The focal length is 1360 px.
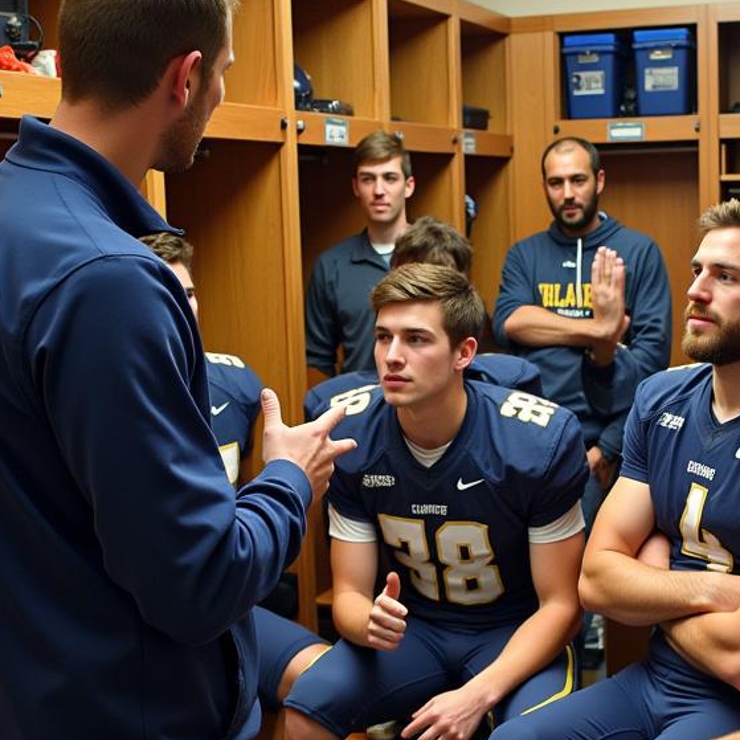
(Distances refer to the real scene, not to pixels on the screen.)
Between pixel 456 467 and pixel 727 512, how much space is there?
0.63m

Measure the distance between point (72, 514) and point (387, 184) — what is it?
2.85 meters

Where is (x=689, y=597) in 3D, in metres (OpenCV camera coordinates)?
(0.55, 0.39, 2.28)

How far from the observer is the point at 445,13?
511cm

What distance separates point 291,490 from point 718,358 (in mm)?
1126

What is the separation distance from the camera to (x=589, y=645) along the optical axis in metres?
4.46

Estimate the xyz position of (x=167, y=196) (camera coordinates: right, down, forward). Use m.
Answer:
(-0.58, -0.49, 3.98)

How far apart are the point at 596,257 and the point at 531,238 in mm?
652

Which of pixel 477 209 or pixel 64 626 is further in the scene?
pixel 477 209

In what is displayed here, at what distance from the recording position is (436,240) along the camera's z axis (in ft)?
11.9

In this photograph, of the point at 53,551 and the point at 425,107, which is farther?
the point at 425,107

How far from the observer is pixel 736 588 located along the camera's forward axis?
2.26m

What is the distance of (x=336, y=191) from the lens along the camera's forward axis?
4609mm

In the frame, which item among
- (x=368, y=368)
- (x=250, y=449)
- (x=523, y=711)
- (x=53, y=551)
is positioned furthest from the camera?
(x=368, y=368)

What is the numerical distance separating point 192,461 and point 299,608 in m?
2.50

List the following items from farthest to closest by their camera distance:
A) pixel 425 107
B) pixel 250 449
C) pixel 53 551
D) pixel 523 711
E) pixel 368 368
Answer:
pixel 425 107, pixel 368 368, pixel 250 449, pixel 523 711, pixel 53 551

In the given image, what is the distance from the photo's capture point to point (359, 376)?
3.60 m

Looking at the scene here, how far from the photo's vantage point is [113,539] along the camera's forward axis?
4.23ft

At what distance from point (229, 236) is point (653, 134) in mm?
2243

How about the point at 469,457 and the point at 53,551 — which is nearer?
the point at 53,551

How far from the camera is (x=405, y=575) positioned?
2.89m

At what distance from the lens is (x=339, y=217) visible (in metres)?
4.61

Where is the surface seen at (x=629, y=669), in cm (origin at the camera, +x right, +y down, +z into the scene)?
(49, 56, 249)
